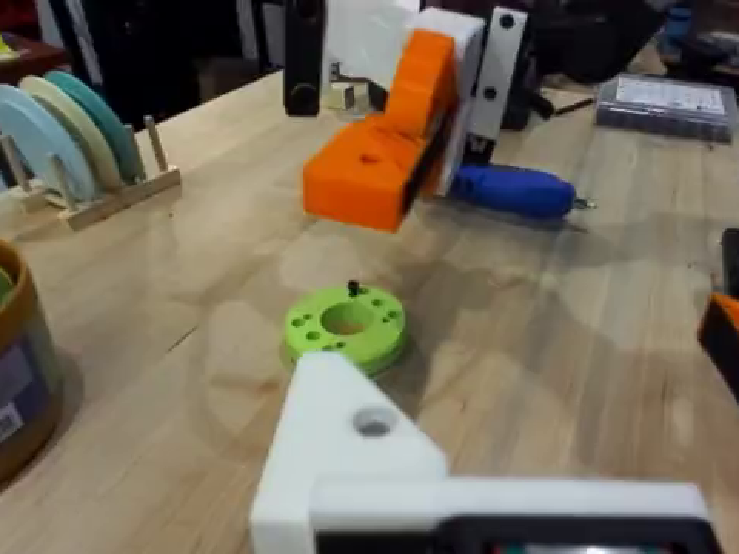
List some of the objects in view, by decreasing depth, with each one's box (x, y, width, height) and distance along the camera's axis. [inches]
1. blue screwdriver: [448, 165, 148, 55], 21.6 in
2. colored plate: [45, 71, 98, 112], 20.2 in
3. colored plate: [20, 75, 102, 114], 19.2 in
4. green round plastic part: [285, 286, 121, 91], 16.3 in

